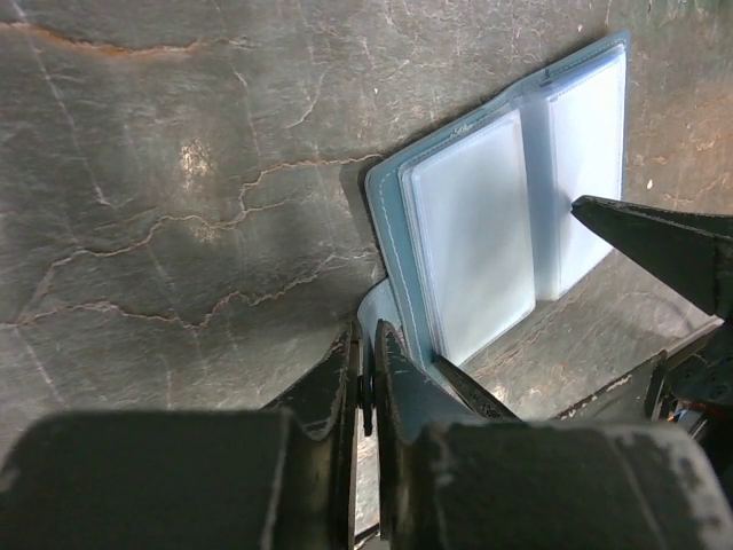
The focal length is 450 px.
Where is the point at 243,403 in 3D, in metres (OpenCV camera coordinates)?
(-0.040, 0.040, 0.139)

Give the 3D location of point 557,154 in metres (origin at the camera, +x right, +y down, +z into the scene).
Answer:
(0.075, -0.050, 0.182)

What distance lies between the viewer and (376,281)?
0.160 metres

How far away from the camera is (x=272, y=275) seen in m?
0.133

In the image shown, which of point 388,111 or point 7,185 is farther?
point 388,111

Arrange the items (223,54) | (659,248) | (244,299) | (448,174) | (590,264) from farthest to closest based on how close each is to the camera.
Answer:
(590,264) → (659,248) → (448,174) → (244,299) → (223,54)

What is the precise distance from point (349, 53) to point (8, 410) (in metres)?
0.124

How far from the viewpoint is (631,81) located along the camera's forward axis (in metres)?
0.234

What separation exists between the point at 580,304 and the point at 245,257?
0.217 m

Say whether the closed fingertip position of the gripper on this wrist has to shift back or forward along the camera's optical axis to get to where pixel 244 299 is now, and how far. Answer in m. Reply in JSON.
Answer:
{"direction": "back", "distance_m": 0.020}

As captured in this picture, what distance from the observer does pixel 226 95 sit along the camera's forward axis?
11.1 centimetres

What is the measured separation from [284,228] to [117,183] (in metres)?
0.045

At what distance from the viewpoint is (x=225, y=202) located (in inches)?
4.64

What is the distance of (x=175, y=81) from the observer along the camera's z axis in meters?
0.103

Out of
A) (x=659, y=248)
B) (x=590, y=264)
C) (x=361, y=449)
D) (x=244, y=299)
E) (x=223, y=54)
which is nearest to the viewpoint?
(x=361, y=449)

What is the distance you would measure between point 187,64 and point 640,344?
38.2cm

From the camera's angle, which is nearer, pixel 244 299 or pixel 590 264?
pixel 244 299

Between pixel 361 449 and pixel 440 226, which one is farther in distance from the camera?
pixel 440 226

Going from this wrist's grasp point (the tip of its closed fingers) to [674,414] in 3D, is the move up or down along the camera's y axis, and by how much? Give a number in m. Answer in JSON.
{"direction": "down", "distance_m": 0.111}

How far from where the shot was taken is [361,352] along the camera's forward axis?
0.382 feet

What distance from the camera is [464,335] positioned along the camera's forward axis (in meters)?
0.187

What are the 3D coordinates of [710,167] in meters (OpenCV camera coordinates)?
(0.267, -0.086, 0.351)

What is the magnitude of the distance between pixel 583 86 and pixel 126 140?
0.168 metres

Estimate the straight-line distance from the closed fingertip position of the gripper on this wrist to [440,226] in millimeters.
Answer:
46

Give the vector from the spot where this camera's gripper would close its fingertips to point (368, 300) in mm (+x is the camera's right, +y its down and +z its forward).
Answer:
(0, -11, 9)

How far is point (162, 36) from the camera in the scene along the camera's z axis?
0.099 meters

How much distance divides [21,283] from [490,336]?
167 mm
